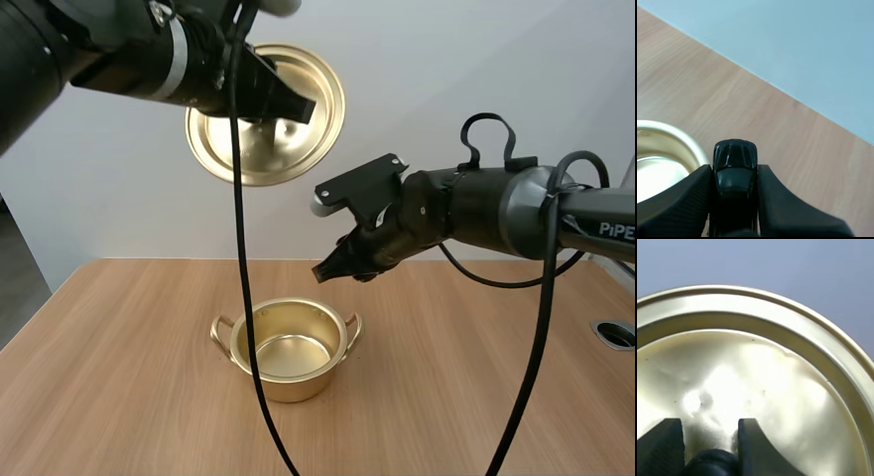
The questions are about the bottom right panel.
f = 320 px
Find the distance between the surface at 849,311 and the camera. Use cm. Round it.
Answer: 51
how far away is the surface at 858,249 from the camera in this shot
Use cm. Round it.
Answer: 46
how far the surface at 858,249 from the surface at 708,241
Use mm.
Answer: 233
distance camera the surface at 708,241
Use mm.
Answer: 347
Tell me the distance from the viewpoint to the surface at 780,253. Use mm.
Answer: 400
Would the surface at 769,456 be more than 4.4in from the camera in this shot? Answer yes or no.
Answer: No.
